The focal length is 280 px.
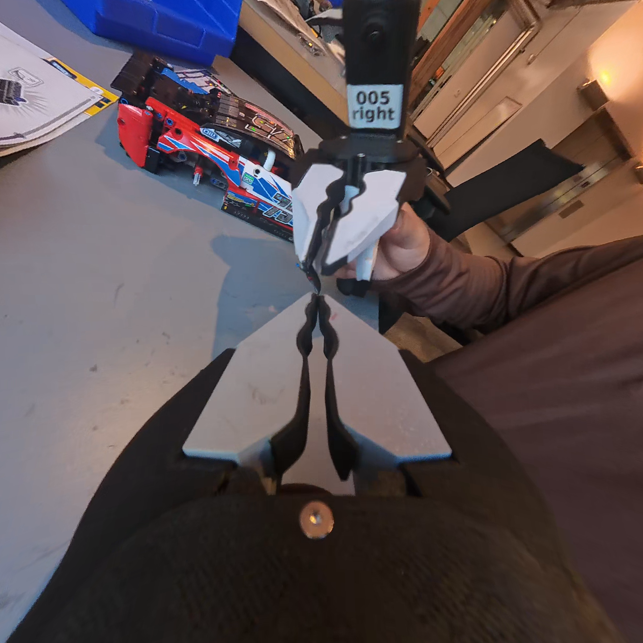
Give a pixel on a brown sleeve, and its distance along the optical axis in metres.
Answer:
(492, 289), 0.358 metres

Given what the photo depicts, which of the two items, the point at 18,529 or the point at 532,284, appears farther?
the point at 532,284

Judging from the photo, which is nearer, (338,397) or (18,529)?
(338,397)

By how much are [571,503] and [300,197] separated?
0.28 m

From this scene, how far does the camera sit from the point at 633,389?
0.21m

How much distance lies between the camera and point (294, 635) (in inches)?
1.50

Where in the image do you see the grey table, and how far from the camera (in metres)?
[92,314], 0.169 metres

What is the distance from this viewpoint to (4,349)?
138mm

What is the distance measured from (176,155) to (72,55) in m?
0.15

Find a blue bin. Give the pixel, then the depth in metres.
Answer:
(158, 20), 0.336 metres

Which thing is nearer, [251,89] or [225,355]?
[225,355]

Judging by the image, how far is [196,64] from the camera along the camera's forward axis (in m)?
0.43

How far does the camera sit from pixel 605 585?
17.0 centimetres

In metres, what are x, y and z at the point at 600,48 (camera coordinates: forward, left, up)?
(4.034, -3.957, 3.857)

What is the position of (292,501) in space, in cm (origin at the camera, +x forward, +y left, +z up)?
(5.2, 0.5, -3.4)

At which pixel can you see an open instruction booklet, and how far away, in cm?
(27, 103), 21.8 cm

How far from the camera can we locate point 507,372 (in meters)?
0.28

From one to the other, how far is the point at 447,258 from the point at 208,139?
0.27 metres

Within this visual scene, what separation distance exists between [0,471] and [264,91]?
653mm

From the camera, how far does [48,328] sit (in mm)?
153

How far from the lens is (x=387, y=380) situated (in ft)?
0.27
